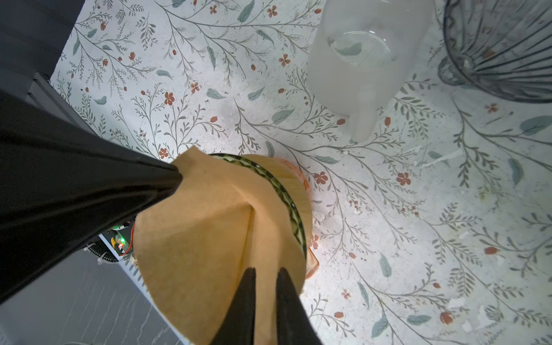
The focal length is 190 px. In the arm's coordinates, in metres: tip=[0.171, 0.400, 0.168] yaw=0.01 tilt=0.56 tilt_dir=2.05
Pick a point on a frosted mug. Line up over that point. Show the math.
Frosted mug: pixel (371, 34)
Where the gripper would land: (298, 214)
Gap right in the picture ≈ 0.086 m
Gap up in the picture ≈ 0.197 m
Picture right, in the arm's axes = (cos(yaw), sin(yaw)) = (cos(0.01), sin(0.01)) = (1.000, 0.010)
Picture up, in the arm's axes = (-sin(yaw), cos(yaw)) = (-0.010, 1.000)
Move = gap right × picture right + gap up × picture up = 0.086 × (1.000, 0.010) + 0.197 × (-0.010, 1.000) = (0.084, 0.198) m
Target = tip + move = (0.171, 0.400) + (0.084, 0.198) = (0.255, 0.598) m
Distance to move = √(0.084² + 0.198²) = 0.215 m
Lined up already (within 0.02 m)? 0.215 ≥ 0.02, so no
